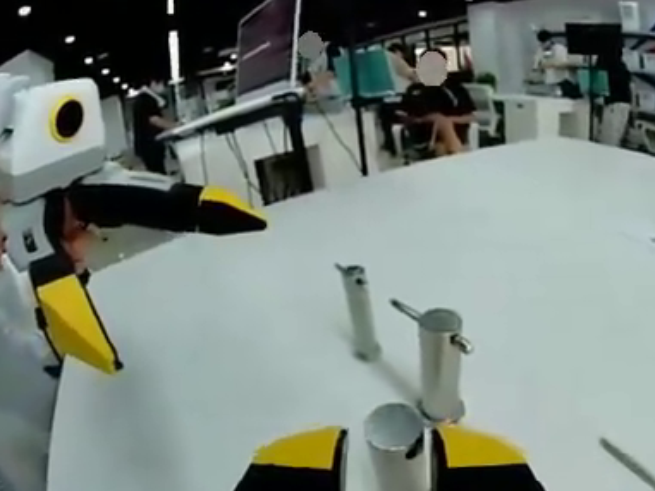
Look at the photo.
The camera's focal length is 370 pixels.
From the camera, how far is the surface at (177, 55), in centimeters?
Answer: 429.0 cm.
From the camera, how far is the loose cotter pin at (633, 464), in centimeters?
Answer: 10.2 cm.
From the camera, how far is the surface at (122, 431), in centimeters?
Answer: 19.0 cm.
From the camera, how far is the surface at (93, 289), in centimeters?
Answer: 41.6 cm.
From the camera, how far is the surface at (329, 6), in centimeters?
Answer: 163.9 cm.
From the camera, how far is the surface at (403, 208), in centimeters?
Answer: 46.9 cm.
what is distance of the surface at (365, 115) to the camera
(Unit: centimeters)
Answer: 208.1 cm.
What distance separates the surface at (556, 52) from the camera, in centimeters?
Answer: 346.2 cm.
